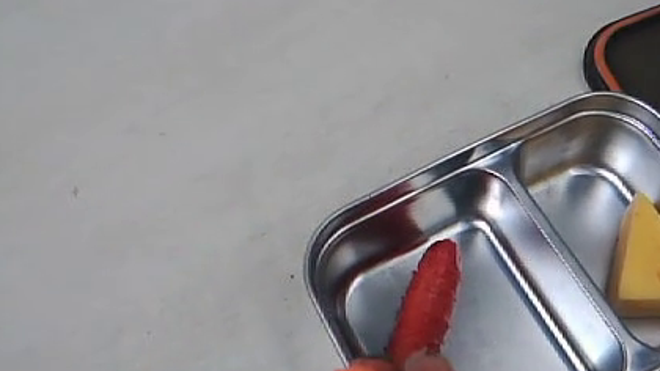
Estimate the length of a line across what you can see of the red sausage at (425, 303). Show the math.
Physical size ≈ 2.8 cm
Endpoints: (404, 296), (452, 312)
Size in pixels = √((452 − 404)² + (312 − 296)²) = 51 px
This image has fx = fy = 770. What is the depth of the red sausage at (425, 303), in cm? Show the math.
Distance = focal length × physical size / size in pixels = 770 × 2.8 / 51 = 42.3 cm
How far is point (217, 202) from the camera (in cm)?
48.5
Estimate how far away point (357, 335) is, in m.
0.439
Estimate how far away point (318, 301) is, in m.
0.386
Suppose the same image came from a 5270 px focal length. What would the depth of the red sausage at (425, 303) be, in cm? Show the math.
Distance = focal length × physical size / size in pixels = 5270 × 2.8 / 51 = 289.3 cm
